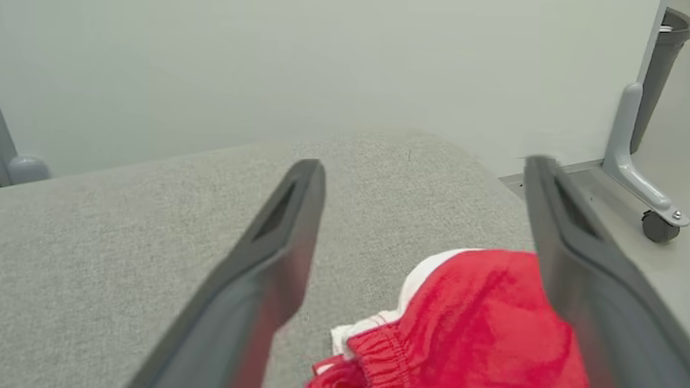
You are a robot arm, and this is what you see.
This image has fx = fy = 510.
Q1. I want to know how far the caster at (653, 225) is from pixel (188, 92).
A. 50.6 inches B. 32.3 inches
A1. B

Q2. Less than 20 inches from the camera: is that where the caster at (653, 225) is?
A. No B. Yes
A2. A

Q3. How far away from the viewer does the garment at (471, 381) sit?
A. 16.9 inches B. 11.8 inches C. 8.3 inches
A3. C

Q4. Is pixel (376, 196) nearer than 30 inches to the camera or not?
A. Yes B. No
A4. A

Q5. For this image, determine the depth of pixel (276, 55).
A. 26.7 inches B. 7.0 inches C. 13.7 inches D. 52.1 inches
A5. A

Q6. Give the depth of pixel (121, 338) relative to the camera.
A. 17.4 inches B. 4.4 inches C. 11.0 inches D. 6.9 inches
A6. C

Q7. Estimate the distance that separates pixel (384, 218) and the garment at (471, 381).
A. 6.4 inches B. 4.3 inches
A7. A

